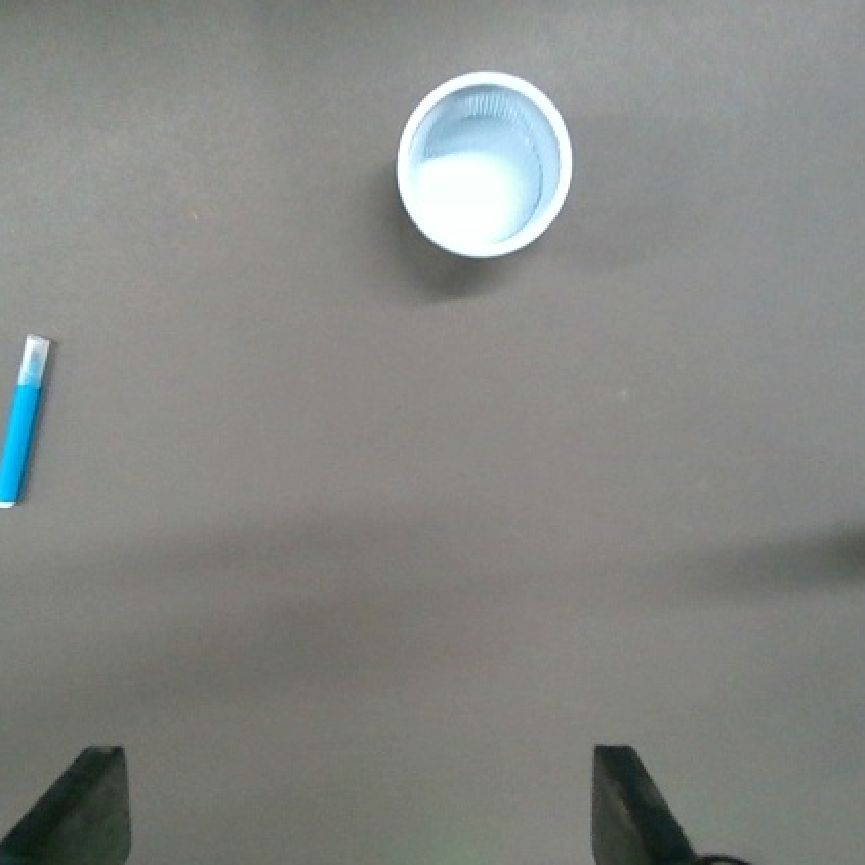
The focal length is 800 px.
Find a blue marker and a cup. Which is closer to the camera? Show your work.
Blue marker: pixel (37, 347), depth ≈ 55.8 cm
Cup: pixel (484, 158), depth ≈ 49.0 cm
Compare the depths: 49.0 < 55.8
Answer: cup
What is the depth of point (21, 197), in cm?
53.1
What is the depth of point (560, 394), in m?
0.542
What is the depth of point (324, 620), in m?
0.608
